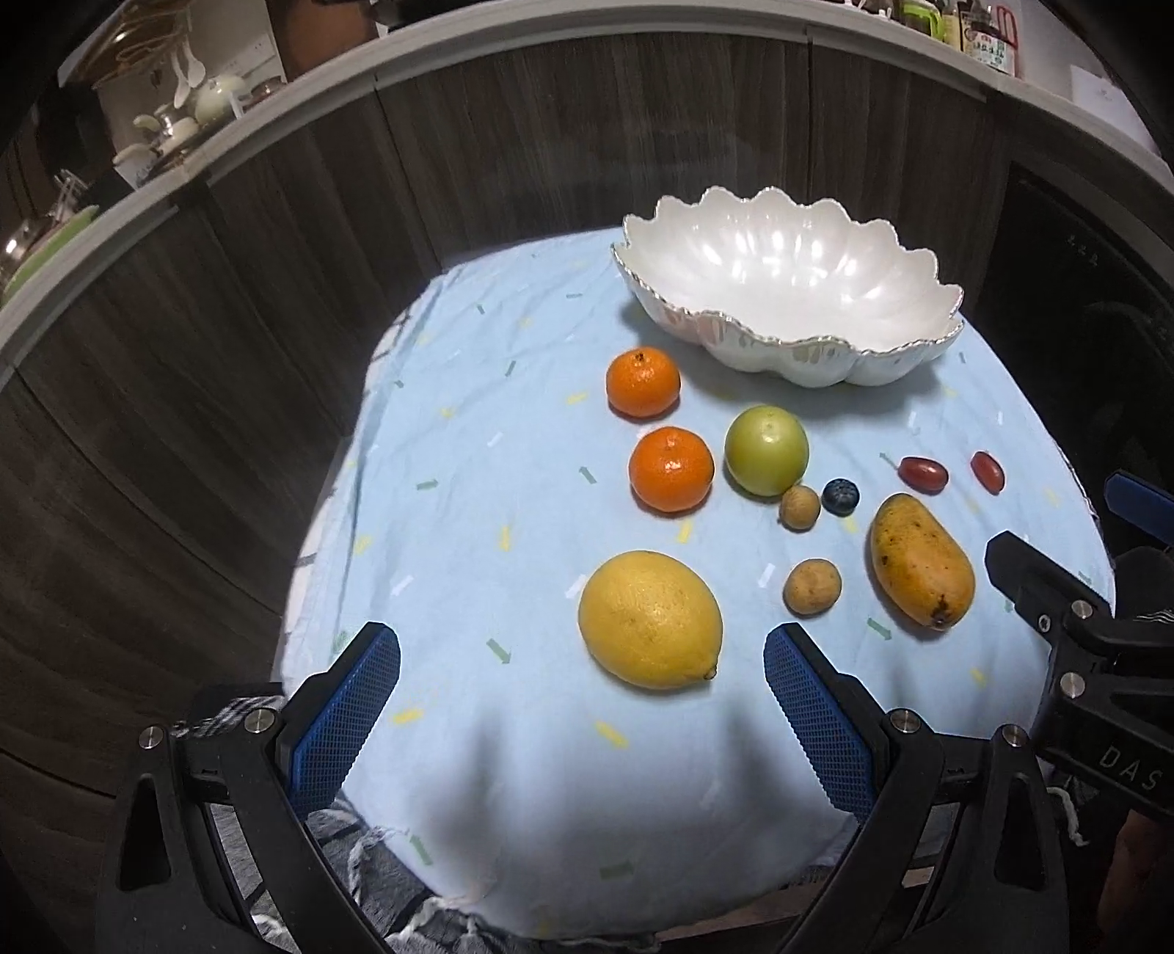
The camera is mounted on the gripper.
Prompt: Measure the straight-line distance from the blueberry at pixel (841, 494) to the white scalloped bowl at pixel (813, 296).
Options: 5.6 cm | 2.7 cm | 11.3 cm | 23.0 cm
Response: 23.0 cm

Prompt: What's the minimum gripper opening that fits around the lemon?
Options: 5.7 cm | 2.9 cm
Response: 5.7 cm

